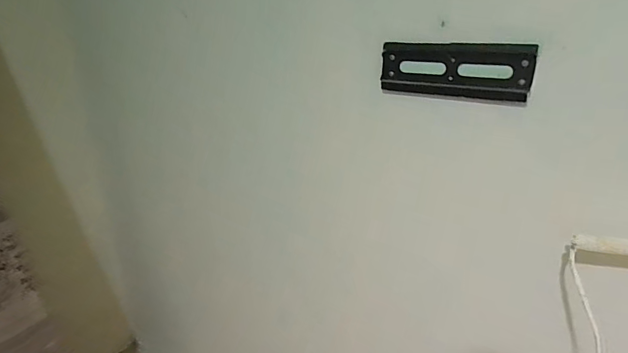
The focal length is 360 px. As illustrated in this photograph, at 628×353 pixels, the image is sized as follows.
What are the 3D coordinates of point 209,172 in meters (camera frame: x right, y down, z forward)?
(-0.547, -0.018, 1.916)

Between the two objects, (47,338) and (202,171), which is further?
(202,171)

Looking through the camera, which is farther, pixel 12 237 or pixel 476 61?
pixel 12 237

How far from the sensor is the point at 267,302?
6.780 ft

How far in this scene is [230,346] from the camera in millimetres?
1974

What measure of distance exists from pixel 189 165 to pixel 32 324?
0.864m

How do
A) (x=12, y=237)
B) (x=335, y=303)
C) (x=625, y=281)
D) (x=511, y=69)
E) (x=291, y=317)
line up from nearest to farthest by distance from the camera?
1. (x=511, y=69)
2. (x=625, y=281)
3. (x=12, y=237)
4. (x=335, y=303)
5. (x=291, y=317)

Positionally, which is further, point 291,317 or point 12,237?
point 291,317

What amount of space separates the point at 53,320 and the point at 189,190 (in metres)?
0.786

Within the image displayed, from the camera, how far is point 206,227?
6.958 feet

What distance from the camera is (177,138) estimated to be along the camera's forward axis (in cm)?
163.9

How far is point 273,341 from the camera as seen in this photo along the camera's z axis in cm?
183.4

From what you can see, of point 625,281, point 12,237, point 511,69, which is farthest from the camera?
point 12,237

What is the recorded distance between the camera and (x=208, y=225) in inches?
83.22

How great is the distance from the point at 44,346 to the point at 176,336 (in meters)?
0.739

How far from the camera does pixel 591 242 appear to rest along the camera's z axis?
517 millimetres

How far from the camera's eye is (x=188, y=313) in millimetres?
2026

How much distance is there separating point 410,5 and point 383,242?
38.88 inches

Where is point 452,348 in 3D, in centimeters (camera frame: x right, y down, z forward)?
(42.1, 52.4, 109.3)

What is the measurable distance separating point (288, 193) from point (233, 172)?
340mm

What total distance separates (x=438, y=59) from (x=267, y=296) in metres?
1.748

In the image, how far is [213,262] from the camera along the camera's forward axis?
81.15 inches

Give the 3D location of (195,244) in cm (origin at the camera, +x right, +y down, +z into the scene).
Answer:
(-68.0, 38.9, 208.7)
